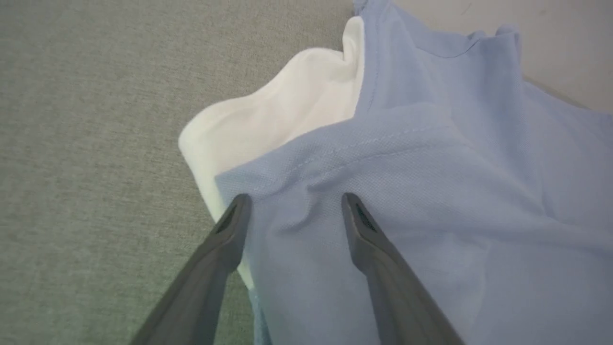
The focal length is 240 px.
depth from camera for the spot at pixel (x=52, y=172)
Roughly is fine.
It's roughly 11 centimeters from the lens.
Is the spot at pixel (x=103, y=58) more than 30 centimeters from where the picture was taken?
no
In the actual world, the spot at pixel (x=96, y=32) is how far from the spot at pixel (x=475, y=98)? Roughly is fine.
Approximately 29 centimeters.
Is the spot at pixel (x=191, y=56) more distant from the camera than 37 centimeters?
no
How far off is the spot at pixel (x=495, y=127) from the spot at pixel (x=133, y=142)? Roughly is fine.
26 centimeters
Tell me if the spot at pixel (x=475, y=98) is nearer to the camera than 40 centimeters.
yes
